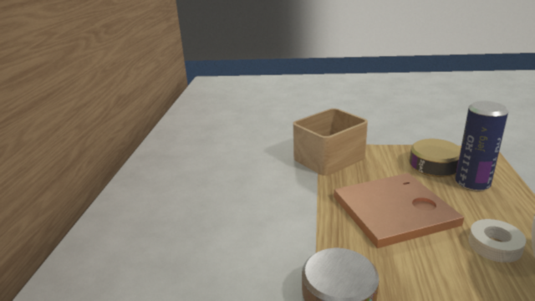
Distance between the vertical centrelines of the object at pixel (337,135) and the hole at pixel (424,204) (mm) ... 213
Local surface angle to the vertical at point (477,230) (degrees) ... 90
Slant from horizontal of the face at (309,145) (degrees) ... 90
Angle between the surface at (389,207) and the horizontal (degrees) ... 0
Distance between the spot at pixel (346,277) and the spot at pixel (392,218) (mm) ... 155
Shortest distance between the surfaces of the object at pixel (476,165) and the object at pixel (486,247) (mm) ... 96
